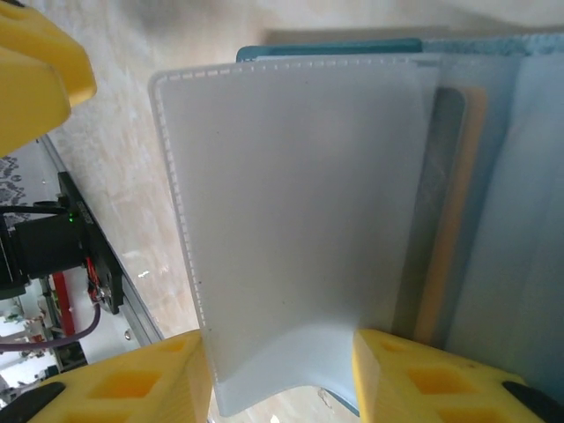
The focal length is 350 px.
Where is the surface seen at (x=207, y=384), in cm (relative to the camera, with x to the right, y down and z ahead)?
(-1.9, 4.3, 8.7)

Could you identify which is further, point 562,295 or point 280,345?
point 280,345

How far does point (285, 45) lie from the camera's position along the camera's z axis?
100 mm

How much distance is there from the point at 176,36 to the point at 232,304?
0.123 metres

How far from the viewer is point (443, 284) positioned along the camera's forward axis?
8.0cm

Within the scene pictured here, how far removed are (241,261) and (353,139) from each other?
0.036 meters

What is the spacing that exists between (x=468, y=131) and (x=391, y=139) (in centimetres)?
1.5

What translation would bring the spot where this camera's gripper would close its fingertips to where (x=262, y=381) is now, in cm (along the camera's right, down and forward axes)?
(-0.6, 1.1, 0.2)

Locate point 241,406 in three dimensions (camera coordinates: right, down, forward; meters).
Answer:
(-0.012, 0.054, 0.098)

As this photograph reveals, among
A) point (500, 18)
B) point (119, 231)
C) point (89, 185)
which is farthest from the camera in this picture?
point (89, 185)

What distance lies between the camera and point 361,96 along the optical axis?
0.230ft

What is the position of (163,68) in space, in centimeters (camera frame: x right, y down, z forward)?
(-5.6, -7.0, 16.3)

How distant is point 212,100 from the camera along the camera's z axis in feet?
0.206

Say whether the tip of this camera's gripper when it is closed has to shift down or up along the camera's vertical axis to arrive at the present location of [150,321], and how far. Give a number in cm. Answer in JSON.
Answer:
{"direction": "down", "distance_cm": 5.4}

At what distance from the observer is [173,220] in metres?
0.198

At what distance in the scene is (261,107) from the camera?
6.6 centimetres

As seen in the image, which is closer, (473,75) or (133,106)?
(473,75)

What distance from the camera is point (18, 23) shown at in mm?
103

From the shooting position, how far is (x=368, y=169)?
76mm

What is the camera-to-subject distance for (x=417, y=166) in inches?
3.01

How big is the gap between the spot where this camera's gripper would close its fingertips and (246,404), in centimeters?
2.2

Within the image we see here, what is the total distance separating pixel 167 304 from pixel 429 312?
198mm

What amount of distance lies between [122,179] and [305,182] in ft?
0.722

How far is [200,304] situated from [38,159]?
659 millimetres

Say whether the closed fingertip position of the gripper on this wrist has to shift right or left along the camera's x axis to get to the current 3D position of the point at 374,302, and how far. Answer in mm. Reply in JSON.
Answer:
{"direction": "right", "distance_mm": 23}

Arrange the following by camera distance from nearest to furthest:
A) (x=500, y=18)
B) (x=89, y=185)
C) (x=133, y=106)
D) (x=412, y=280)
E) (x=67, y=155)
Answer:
1. (x=500, y=18)
2. (x=412, y=280)
3. (x=133, y=106)
4. (x=89, y=185)
5. (x=67, y=155)

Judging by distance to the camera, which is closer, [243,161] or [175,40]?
[243,161]
